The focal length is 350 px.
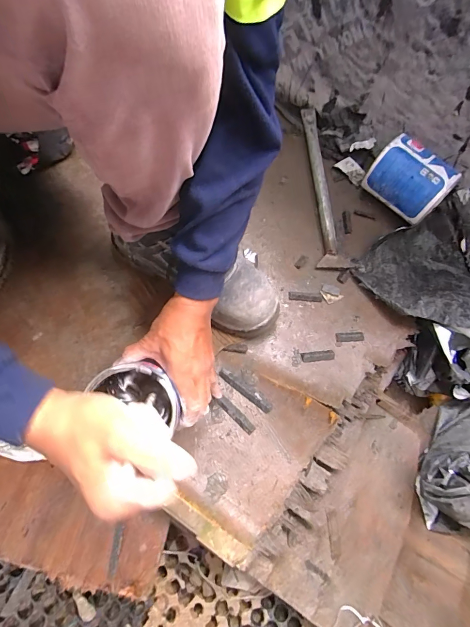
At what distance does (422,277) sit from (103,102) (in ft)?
1.761

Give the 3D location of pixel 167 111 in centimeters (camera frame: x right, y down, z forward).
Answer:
(-4.2, -12.6, 21.5)

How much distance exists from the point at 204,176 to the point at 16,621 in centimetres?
61.4

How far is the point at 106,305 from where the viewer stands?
0.550 metres

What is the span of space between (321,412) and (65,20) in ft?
1.546

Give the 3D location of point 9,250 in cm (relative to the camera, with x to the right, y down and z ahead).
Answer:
(-38.1, -10.7, 58.5)

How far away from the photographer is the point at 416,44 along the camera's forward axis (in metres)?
0.518

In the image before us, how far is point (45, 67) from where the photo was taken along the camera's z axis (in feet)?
0.602

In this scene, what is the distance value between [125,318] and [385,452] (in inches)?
17.45

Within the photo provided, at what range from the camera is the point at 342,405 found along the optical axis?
52.1 cm

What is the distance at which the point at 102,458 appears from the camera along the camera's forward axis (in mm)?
233

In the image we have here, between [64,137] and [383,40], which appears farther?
[64,137]

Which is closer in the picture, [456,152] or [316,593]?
[316,593]

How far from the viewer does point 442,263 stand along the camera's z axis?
0.575 metres

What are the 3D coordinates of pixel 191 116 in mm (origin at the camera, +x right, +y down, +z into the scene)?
(-29, -133, 232)

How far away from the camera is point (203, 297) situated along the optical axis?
38.5 cm

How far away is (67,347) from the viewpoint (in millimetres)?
521

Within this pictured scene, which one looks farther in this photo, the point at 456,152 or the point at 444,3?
the point at 456,152

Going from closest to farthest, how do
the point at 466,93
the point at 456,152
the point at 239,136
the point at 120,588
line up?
the point at 239,136 < the point at 120,588 < the point at 466,93 < the point at 456,152

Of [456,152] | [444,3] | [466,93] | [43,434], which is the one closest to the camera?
[43,434]

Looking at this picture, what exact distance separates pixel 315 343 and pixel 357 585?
0.324 meters

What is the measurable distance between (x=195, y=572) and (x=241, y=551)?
0.149 meters

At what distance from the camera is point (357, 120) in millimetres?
664
